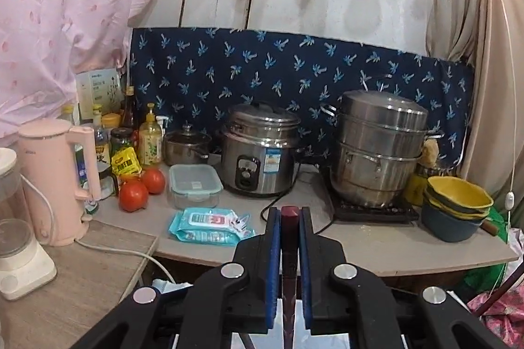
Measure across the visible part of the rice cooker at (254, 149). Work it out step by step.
Physical size ≈ 22.3 cm
Endpoints: (222, 145), (295, 155)
Size in pixels = sqrt((295 - 222)^2 + (155 - 145)^2) = 74 px
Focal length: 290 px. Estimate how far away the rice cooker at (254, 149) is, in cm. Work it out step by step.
Distance from the camera = focal length * physical size / size in pixels = 290 * 22.3 / 74 = 87.4 cm
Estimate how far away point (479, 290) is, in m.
0.772
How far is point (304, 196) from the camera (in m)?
0.943
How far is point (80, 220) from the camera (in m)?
0.479
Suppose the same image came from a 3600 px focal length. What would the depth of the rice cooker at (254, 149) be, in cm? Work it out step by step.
Distance from the camera = focal length * physical size / size in pixels = 3600 * 22.3 / 74 = 1084.9 cm
